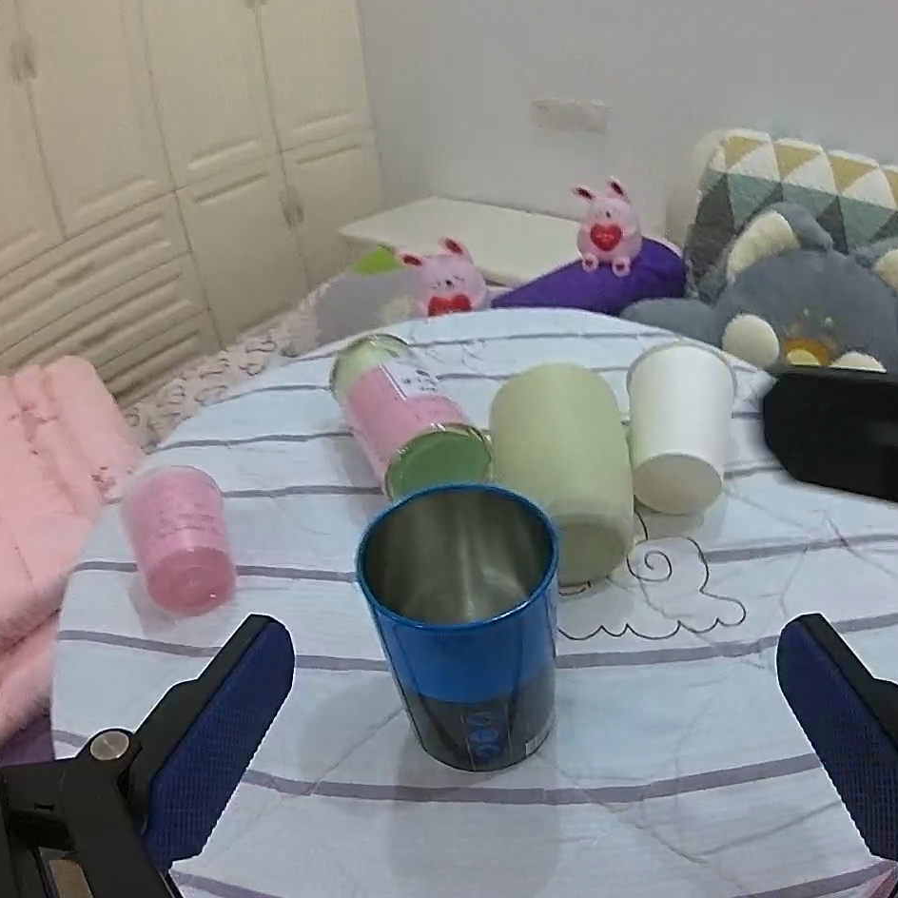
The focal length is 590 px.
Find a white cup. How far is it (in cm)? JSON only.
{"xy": [680, 426], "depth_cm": 31.5}
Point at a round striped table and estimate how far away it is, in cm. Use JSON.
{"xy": [505, 851], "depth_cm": 19.2}
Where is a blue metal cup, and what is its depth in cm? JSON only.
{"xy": [466, 633], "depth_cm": 16.3}
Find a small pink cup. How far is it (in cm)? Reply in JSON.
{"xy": [178, 527], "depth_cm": 27.6}
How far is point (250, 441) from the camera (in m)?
0.417
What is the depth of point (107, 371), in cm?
154.0
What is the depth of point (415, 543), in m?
0.199
